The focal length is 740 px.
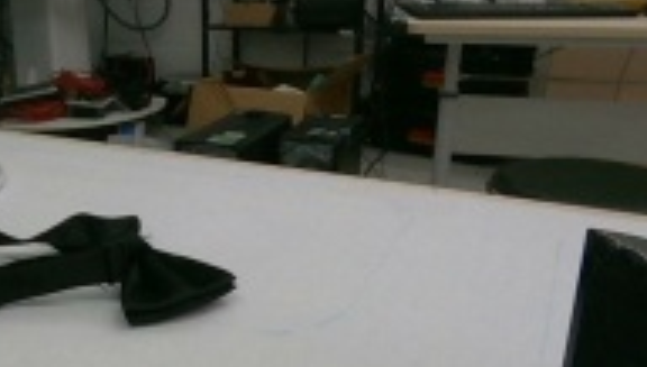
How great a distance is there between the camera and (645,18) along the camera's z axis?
153.5cm

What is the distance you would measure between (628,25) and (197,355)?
133.8 centimetres

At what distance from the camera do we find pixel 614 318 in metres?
0.094

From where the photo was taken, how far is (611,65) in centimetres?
231.7

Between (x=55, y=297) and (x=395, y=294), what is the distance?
141 mm

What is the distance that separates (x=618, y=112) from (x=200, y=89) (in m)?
1.453

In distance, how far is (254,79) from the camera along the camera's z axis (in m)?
2.906

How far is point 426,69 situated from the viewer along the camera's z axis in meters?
2.858

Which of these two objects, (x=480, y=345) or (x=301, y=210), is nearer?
(x=480, y=345)

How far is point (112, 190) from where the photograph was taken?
42.7 centimetres

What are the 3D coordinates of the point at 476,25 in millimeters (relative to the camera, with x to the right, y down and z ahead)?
(268, -285, 1432)

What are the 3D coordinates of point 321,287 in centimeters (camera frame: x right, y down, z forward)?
(-0.2, 4.5, 31.4)

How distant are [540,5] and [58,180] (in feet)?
4.359

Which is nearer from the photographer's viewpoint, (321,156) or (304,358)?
(304,358)

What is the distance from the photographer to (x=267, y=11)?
3.142 metres

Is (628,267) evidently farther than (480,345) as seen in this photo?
No

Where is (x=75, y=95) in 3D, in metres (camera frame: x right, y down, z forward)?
(-1.025, -0.367, 2.941)

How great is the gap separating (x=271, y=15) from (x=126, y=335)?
116.94 inches

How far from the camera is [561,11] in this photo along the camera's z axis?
153.1 cm

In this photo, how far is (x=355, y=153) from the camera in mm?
1986

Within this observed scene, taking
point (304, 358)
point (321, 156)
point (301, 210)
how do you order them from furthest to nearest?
point (321, 156)
point (301, 210)
point (304, 358)

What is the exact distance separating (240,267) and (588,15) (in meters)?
1.361

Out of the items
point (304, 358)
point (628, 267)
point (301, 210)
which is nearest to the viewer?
point (628, 267)
